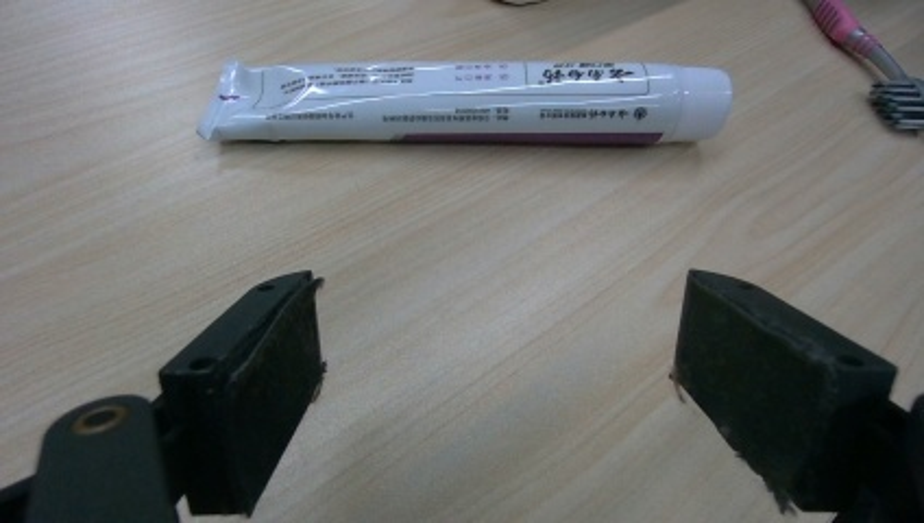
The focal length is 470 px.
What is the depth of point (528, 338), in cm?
14.2
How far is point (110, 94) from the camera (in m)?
0.19
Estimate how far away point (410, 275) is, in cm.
15.2
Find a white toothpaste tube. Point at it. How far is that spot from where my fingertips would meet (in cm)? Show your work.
Where the fingertips would meet: at (502, 293), depth ≈ 11.4 cm
White toothpaste tube: at (458, 101), depth ≈ 17.4 cm
Forward = object depth - fingertip depth = 17.4 - 11.4 = 6.0 cm
Right of the fingertips ≈ -1.1 cm
Down from the fingertips ≈ -6.6 cm
Straight-line distance = √(forward² + right² + down²) = √(6.0² + (-1.1)² + (-6.6)²) = 9.0 cm
